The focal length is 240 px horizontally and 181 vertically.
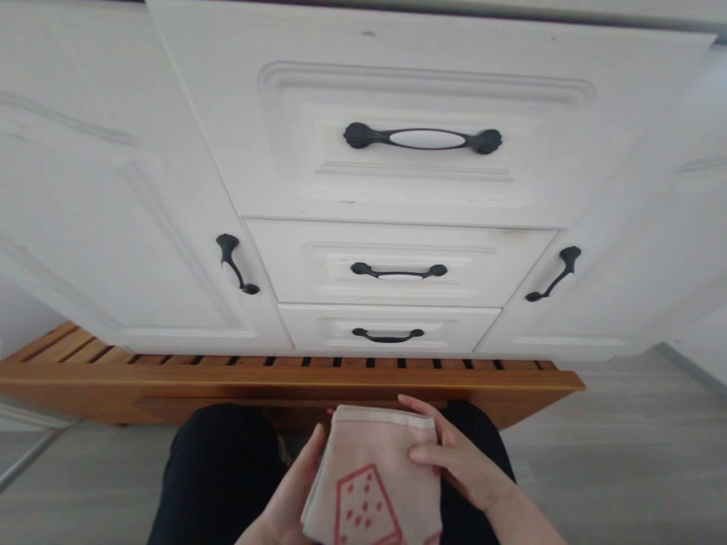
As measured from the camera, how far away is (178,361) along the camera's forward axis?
64.0cm

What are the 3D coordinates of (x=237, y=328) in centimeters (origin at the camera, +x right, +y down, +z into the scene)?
(-25.1, 15.1, 50.0)

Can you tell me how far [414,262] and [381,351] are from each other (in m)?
0.349

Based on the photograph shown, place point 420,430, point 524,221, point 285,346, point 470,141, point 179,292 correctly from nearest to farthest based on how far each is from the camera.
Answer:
1. point 470,141
2. point 524,221
3. point 420,430
4. point 179,292
5. point 285,346

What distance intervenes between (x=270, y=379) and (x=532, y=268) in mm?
671

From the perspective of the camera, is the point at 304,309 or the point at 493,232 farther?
the point at 304,309

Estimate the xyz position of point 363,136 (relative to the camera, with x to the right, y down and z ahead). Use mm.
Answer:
(0, -153, 196)

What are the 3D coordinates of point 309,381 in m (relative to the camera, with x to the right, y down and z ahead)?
(-0.132, 0.358, 0.601)

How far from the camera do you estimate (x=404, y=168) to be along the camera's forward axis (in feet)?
0.719

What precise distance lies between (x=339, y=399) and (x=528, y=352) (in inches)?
20.09

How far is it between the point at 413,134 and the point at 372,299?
0.303m

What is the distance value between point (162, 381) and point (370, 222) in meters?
0.803

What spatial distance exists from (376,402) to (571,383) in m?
0.474

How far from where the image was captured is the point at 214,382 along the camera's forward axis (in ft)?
2.112

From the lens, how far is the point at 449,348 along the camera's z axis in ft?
1.722

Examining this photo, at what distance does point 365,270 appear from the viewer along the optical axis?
335 millimetres

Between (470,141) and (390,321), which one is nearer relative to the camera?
(470,141)

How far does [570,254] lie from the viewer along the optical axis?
299 mm

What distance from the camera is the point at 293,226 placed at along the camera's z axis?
29.4 centimetres

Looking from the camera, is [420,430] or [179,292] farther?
[179,292]

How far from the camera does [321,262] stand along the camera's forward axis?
34.4 cm

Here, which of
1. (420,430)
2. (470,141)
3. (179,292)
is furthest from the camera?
(179,292)

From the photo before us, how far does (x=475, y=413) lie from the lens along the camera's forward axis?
0.582 metres
